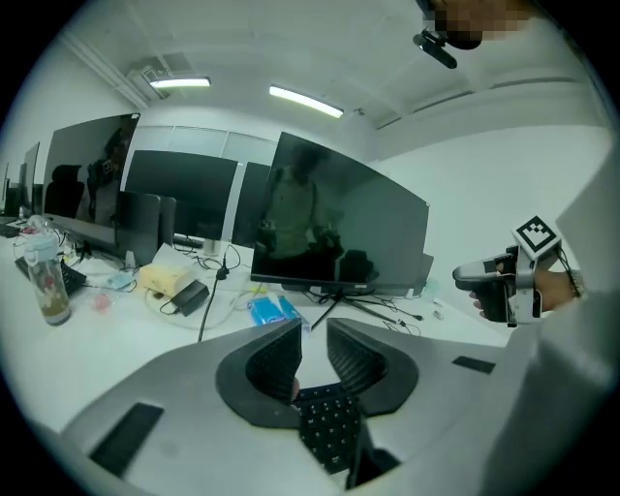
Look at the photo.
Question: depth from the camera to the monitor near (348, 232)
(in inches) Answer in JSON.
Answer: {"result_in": 14.4}

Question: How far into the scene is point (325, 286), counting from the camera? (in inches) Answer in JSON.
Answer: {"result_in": 14.2}

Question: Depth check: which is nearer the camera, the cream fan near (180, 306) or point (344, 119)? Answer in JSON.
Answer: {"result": null}

